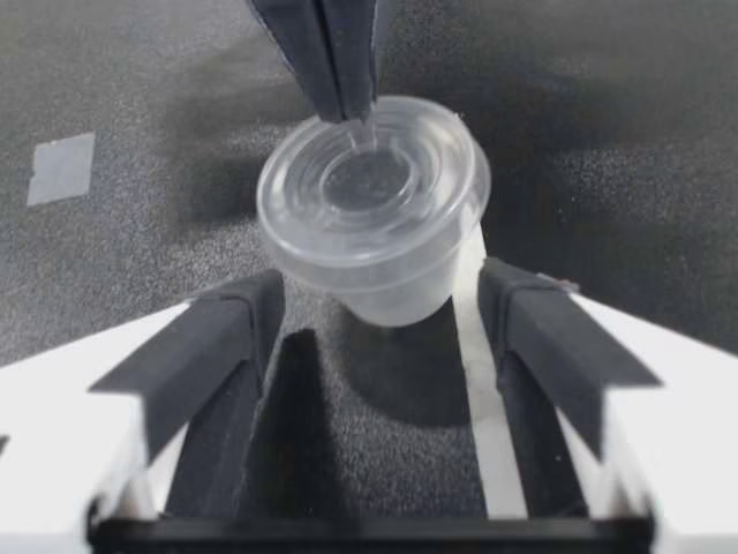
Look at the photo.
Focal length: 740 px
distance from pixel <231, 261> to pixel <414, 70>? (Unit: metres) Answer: approximately 0.070 m
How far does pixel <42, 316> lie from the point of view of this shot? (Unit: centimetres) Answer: approximately 17.8 cm
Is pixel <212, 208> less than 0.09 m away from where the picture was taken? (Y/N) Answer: N
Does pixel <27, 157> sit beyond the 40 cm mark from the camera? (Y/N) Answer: N
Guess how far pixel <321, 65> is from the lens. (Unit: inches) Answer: approximately 4.4 in
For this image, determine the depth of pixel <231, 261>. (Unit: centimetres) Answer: approximately 17.5 cm
